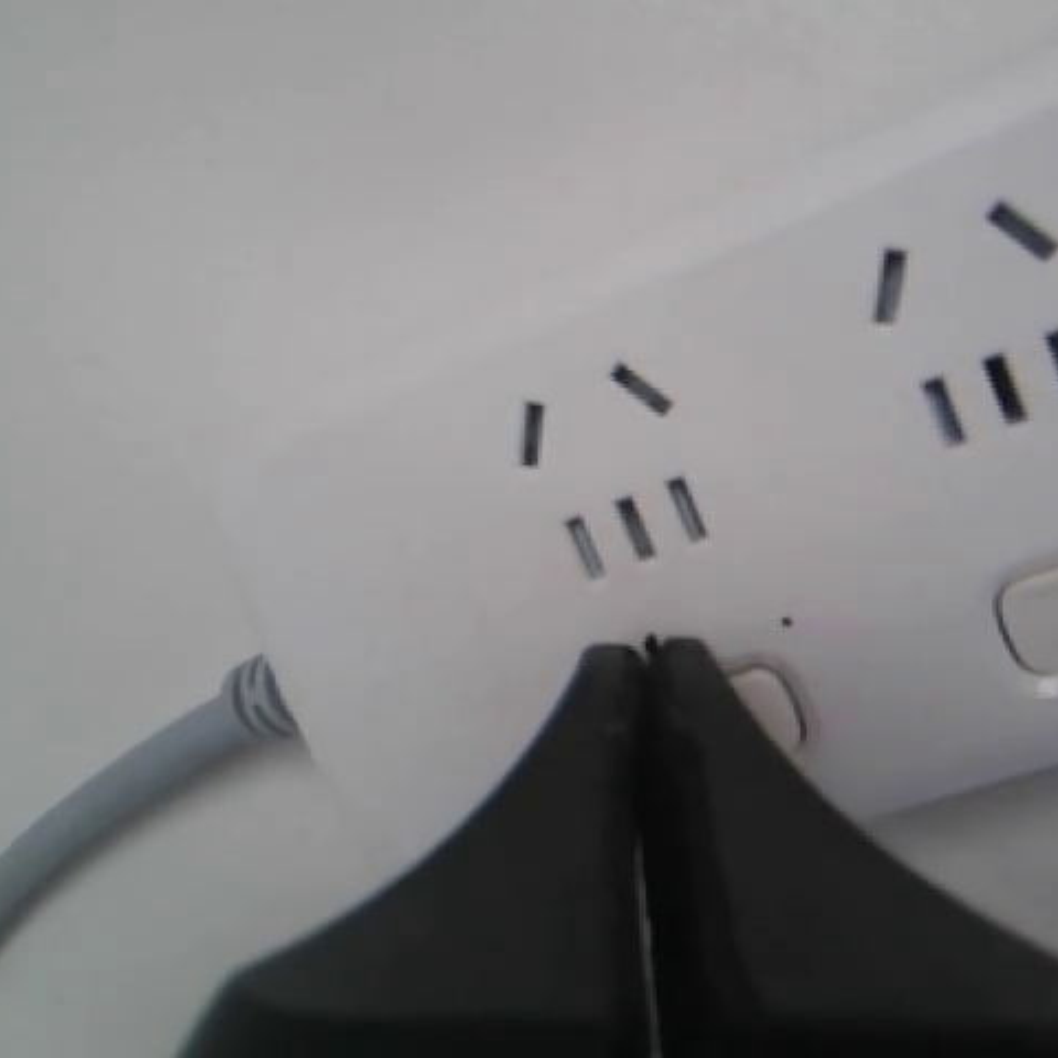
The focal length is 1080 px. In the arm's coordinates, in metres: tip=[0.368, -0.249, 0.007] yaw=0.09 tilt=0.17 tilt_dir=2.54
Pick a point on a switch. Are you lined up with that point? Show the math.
Switch: at (774, 702)
Where the gripper would land: (687, 636)
Error right in the image ~ 0.013 m
Error up in the image ~ 0.008 m, after correcting for the viewing angle (in raw pixels, the point is below the landing spot)
Image right, in the arm's axes = (cos(yaw), sin(yaw)) = (cos(0.09), sin(0.09)) = (0.996, 0.090)
Image up, in the arm's axes = (-sin(yaw), cos(yaw)) = (-0.090, 0.996)
Move = error right * image right + error up * image up = 0.013 * (0.996, 0.090) + 0.008 * (-0.090, 0.996) = (0.012, 0.009) m
New position = tip + move = (0.368, -0.249) + (0.012, 0.009) = (0.380, -0.240) m
Distance to move = sqrt(0.012**2 + 0.009**2) = 0.015 m
Lined up (within 0.02 m)? 0.015 < 0.02, so yes
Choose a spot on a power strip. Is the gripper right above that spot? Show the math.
Power strip: at (867, 474)
Where the gripper would land: (687, 636)
Error right in the image ~ 0.022 m
Error up in the image ~ 0.031 m
Image right, in the arm's axes = (cos(yaw), sin(yaw)) = (cos(0.09), sin(0.09)) = (0.996, 0.090)
Image up, in the arm's axes = (-sin(yaw), cos(yaw)) = (-0.090, 0.996)
Move = error right * image right + error up * image up = 0.022 * (0.996, 0.090) + 0.031 * (-0.090, 0.996) = (0.019, 0.033) m
New position = tip + move = (0.368, -0.249) + (0.019, 0.033) = (0.387, -0.216) m
Distance to move = sqrt(0.019**2 + 0.033**2) = 0.038 m
Lined up (within 0.02 m)? 0.038 >= 0.02, so no
